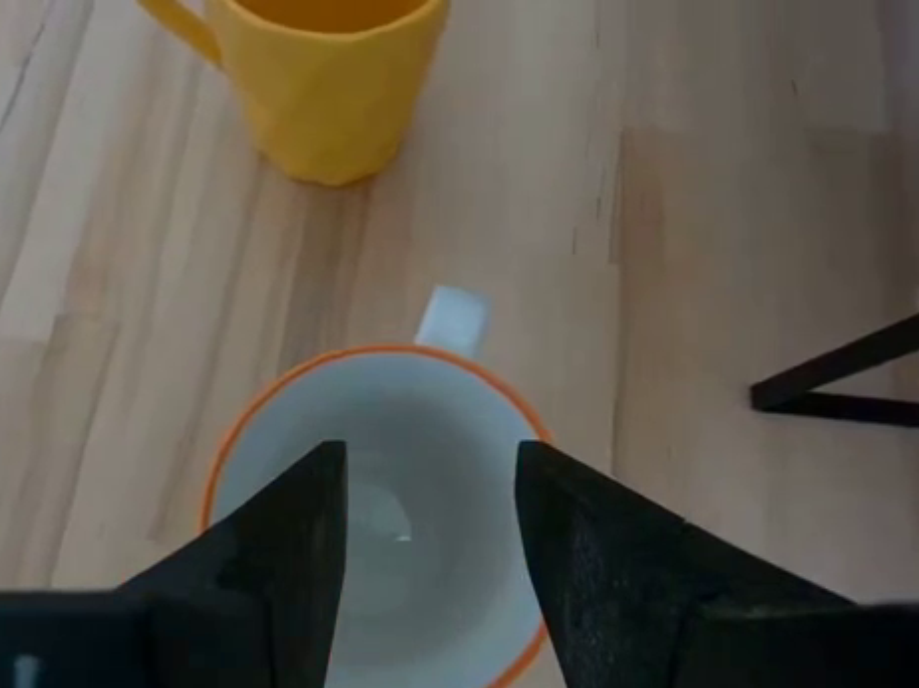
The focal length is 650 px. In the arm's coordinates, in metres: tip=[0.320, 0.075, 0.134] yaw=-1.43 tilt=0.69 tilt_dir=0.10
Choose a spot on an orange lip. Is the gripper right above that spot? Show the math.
Orange lip: pixel (426, 350)
Where the gripper would land: (398, 544)
Error right in the image ≈ 0.001 m
Error up in the image ≈ 0.037 m
Image right, in the arm's axes = (cos(yaw), sin(yaw)) = (cos(-1.43), sin(-1.43)) = (0.140, -0.990)
Image up, in the arm's axes = (-sin(yaw), cos(yaw)) = (0.990, 0.140)
Move = error right · image right + error up · image up = 0.001 · (0.140, -0.990) + 0.037 · (0.990, 0.140) = (0.037, 0.004) m
New position = tip + move = (0.320, 0.075) + (0.037, 0.004) = (0.357, 0.079) m
Length of the move = √(0.037² + 0.004²) = 0.037 m
Lined up (within 0.02 m)? 0.037 ≥ 0.02, so no
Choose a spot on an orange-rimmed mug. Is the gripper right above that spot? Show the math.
Orange-rimmed mug: pixel (440, 623)
Where the gripper would land: (398, 544)
Error right in the image ≈ 0.006 m
Error up in the image ≈ -0.025 m
Image right, in the arm's axes = (cos(yaw), sin(yaw)) = (cos(-1.43), sin(-1.43)) = (0.140, -0.990)
Image up, in the arm's axes = (-sin(yaw), cos(yaw)) = (0.990, 0.140)
Move = error right · image right + error up · image up = 0.006 · (0.140, -0.990) + (-0.025) · (0.990, 0.140) = (-0.024, -0.009) m
New position = tip + move = (0.320, 0.075) + (-0.024, -0.009) = (0.296, 0.066) m
Length of the move = √((-0.024)² + (-0.009)²) = 0.026 m
Lined up (within 0.02 m)? 0.026 ≥ 0.02, so no
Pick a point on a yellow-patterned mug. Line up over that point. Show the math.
Yellow-patterned mug: pixel (325, 60)
Where the gripper would land: (398, 544)
Error right in the image ≈ -0.028 m
Error up in the image ≈ 0.138 m
Image right, in the arm's axes = (cos(yaw), sin(yaw)) = (cos(-1.43), sin(-1.43)) = (0.140, -0.990)
Image up, in the arm's axes = (-sin(yaw), cos(yaw)) = (0.990, 0.140)
Move = error right · image right + error up · image up = -0.028 · (0.140, -0.990) + 0.138 · (0.990, 0.140) = (0.133, 0.047) m
New position = tip + move = (0.320, 0.075) + (0.133, 0.047) = (0.453, 0.122) m
Length of the move = √(0.133² + 0.047²) = 0.141 m
Lined up before the move (within 0.02 m)? 0.141 ≥ 0.02, so no
